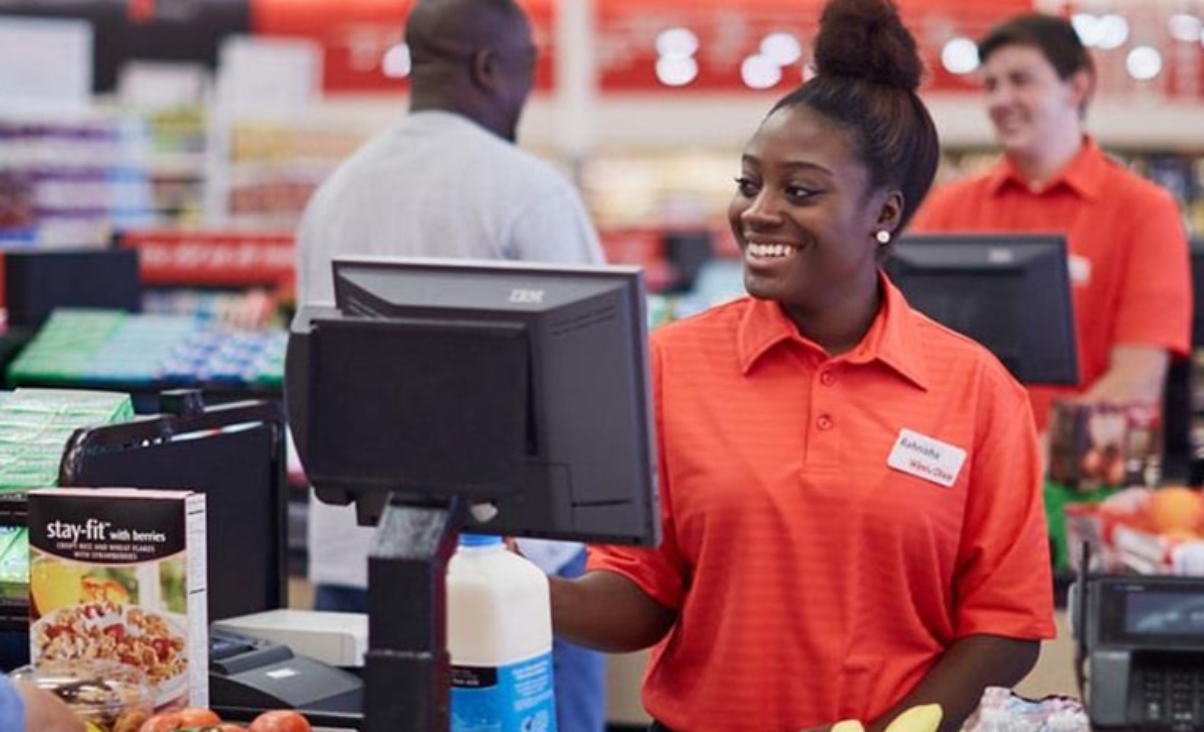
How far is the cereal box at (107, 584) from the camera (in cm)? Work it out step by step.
Opposite edges: (154, 489), (154, 708)
Physical size ≈ 26.5 cm
Size in the image = 708 - 489 = 219 px
Focal length ≈ 3380 px
Depth = focal length * physical size / size in the image = 3380 * 26.5 / 219 = 409.0 cm
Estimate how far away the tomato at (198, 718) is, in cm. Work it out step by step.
Opposite edges: (177, 722), (221, 722)
Physical size ≈ 5.0 cm
Size in the image = 221 - 177 = 44 px
Depth = focal length * physical size / size in the image = 3380 * 5.0 / 44 = 384.1 cm
